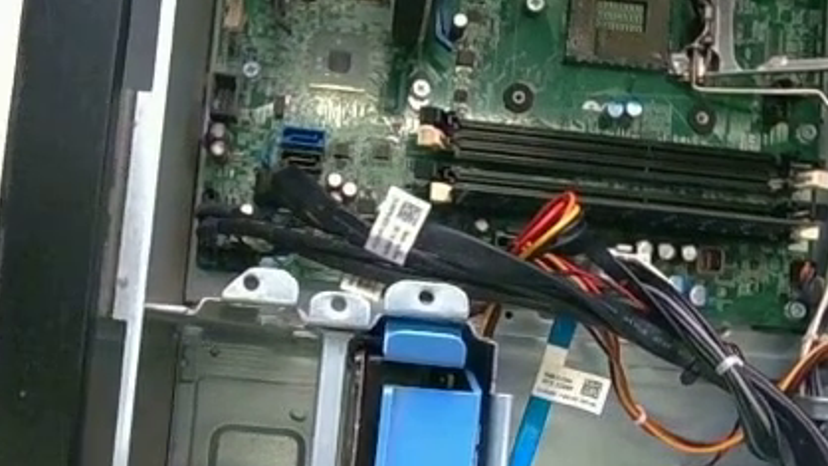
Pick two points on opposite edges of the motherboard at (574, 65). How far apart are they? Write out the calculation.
True size: about 23.7 cm
Edges: (215, 42), (816, 81)
Size in pixels = sqrt((816 - 215)^2 + (81 - 42)^2) = 602 px
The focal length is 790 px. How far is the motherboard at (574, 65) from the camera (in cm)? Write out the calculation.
Depth = focal length * true size / size in pixels = 790 * 23.7 / 602 = 31.1 cm
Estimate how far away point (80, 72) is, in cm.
14.6
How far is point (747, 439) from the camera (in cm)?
24.9
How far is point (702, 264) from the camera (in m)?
0.306
